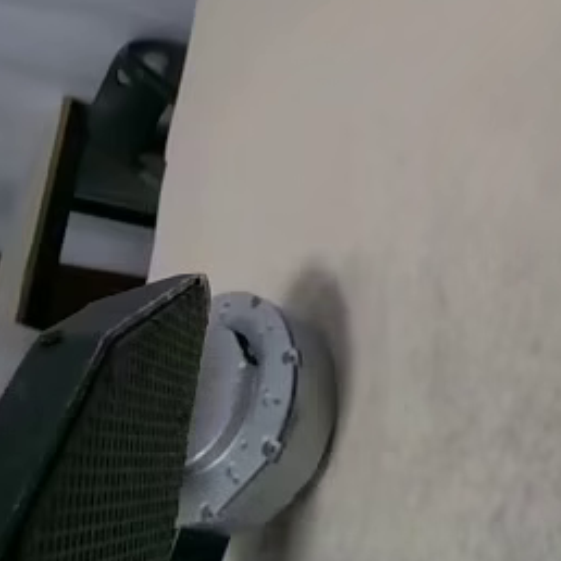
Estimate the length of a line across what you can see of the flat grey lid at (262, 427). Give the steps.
Actual size ~ 8.3 cm
Edges: (247, 530), (281, 309)
Size in pixels = sqrt((281 - 247)**2 + (530 - 309)**2) = 224 px
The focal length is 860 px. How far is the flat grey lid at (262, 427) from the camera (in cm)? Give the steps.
Depth = focal length * actual size / size in pixels = 860 * 8.3 / 224 = 31.9 cm
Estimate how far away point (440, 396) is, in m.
0.269
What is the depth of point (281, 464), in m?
0.304
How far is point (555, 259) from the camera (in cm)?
23.6
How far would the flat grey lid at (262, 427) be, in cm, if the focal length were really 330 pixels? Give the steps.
Depth = focal length * actual size / size in pixels = 330 * 8.3 / 224 = 12.2 cm
